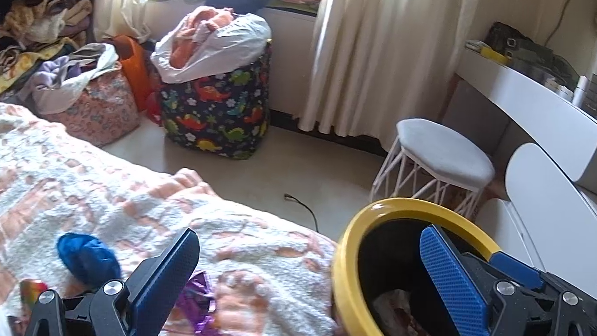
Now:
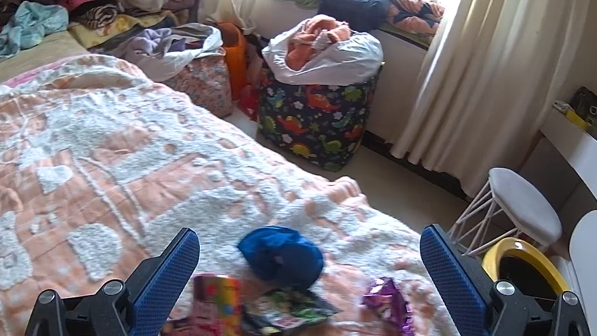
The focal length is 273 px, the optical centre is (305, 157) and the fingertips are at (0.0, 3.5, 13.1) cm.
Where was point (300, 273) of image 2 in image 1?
[97, 274]
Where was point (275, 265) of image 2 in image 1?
[84, 269]
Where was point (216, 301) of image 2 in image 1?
[28, 301]
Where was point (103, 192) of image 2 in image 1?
out of view
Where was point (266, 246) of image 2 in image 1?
[71, 252]
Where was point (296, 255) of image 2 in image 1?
[88, 258]
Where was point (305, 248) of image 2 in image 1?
[90, 250]
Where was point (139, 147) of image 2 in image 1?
[9, 184]
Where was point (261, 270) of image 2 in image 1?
[78, 275]
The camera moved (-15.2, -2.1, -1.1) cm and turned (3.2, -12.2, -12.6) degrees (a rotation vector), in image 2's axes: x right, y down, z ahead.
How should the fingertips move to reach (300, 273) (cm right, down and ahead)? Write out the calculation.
In image 1: (97, 274)
Lens distortion: too large to triangulate
Depth by eye ≈ 20.6 cm
Right of the camera ≈ -0.4 cm
Down from the camera ≈ 9.3 cm
From the fingertips = (right, down, depth) − fingertips = (-0.4, 9.3, 20.6) − (0.0, 3.5, 13.1) = (-0.4, 5.8, 7.5) cm
If I closed now, would that point be between the fingertips? no
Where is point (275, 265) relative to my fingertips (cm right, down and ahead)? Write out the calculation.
In image 1: (84, 269)
Lens distortion: too large to triangulate
Depth by eye ≈ 21.0 cm
Right of the camera ≈ -2.5 cm
Down from the camera ≈ 8.8 cm
From the fingertips = (right, down, depth) − fingertips = (-2.5, 8.8, 21.0) − (0.0, 3.5, 13.1) = (-2.5, 5.3, 7.9) cm
If I closed now, would that point be between the fingertips? no
